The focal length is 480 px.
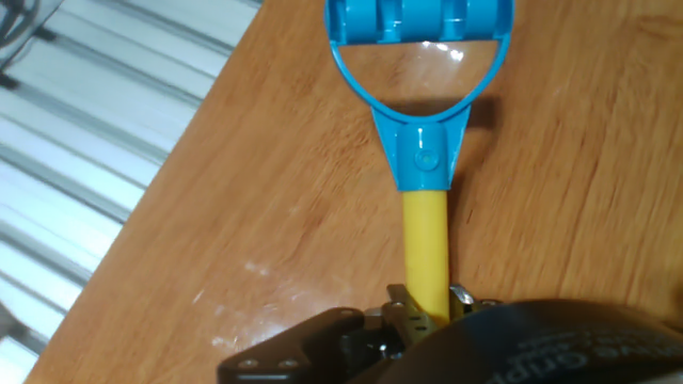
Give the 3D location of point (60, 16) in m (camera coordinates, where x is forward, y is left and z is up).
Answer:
(0.357, 0.213, 0.131)

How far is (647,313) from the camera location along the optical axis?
275 mm

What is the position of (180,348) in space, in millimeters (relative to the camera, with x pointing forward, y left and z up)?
(284, 98, -90)

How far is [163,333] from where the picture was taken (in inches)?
11.30

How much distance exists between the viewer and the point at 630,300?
10.94 inches

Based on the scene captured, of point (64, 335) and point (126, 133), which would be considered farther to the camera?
point (126, 133)

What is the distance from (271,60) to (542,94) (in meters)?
0.183

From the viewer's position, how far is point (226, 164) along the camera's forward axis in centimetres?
31.5

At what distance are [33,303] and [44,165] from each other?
90mm

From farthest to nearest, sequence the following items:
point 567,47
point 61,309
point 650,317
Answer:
point 567,47, point 61,309, point 650,317

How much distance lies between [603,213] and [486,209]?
6.9 cm

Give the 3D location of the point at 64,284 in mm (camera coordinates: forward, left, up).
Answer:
(300, 175, -56)

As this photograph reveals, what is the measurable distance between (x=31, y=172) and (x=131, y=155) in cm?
6.8

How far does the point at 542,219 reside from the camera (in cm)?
29.3

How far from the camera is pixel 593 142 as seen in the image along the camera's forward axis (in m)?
0.305

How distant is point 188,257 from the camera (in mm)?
299

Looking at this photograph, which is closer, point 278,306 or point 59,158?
point 278,306

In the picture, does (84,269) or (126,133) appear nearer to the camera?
(84,269)

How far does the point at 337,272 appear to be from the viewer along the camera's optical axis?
291 mm

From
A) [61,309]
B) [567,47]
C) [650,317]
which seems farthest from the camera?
[567,47]

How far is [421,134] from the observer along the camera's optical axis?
0.557 ft

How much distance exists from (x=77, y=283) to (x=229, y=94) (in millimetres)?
153

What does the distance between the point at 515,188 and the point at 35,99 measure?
33.1 cm
